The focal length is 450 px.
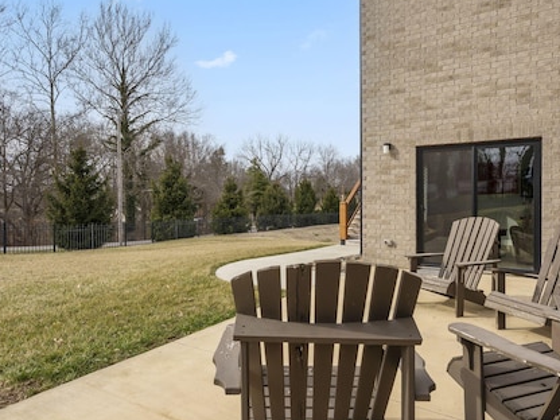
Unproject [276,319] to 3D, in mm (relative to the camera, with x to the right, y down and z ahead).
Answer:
(-14, 423, 1728)

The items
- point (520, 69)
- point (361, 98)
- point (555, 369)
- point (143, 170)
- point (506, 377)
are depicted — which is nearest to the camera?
point (555, 369)

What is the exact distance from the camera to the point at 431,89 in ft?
25.9

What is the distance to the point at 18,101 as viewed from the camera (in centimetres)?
2346

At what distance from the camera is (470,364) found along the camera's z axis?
224cm

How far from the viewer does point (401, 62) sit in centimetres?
816

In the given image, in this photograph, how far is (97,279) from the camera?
7.82m

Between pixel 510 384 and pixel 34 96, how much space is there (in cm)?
2672

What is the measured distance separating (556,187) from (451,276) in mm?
3051

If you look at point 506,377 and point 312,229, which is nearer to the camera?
point 506,377

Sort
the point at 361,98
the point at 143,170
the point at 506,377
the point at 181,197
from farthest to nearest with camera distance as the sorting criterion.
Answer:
the point at 143,170, the point at 181,197, the point at 361,98, the point at 506,377

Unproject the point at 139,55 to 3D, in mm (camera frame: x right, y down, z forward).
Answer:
(-7831, -8579, 24717)

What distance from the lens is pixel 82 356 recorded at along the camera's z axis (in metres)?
3.72

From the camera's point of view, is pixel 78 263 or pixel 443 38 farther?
pixel 78 263

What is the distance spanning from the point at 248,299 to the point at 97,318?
3.91 metres

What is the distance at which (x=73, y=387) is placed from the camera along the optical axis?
3111mm

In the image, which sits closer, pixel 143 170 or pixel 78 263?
pixel 78 263

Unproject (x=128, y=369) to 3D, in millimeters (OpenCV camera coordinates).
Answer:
(-1160, 1219, 3427)

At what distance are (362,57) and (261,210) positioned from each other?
1878 centimetres

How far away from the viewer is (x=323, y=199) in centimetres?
2973

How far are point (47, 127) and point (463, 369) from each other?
26.2m

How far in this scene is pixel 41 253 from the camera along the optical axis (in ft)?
49.1

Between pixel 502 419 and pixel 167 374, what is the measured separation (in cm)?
223
